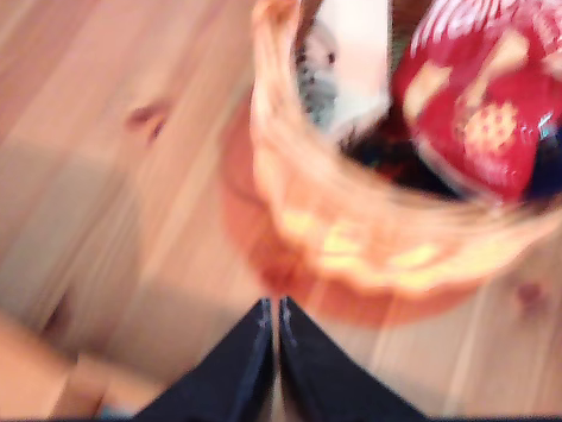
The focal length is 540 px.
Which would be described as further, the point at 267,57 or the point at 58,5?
the point at 58,5

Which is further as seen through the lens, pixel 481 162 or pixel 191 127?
pixel 191 127

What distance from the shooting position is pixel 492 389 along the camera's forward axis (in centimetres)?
32.0

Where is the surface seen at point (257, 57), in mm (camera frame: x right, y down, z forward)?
(-12, -78, 271)

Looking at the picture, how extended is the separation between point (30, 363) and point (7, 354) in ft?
0.042

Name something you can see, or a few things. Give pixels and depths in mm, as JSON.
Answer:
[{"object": "woven basket", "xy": [345, 228], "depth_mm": 275}]

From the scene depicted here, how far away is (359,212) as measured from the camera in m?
0.257

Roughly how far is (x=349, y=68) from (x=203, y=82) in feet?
0.460

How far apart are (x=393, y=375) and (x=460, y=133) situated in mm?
152

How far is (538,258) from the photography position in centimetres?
34.9

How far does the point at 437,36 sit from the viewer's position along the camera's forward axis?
26.6 cm

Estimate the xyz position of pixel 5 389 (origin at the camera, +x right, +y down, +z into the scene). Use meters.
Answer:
(-0.130, 0.084, 0.251)

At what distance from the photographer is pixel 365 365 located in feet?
1.058

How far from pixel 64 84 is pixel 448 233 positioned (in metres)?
0.293

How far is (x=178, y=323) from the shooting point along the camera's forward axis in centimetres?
32.8

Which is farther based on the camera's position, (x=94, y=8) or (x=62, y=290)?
(x=94, y=8)

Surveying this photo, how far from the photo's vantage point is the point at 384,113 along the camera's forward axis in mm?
293

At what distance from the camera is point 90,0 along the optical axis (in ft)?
1.378
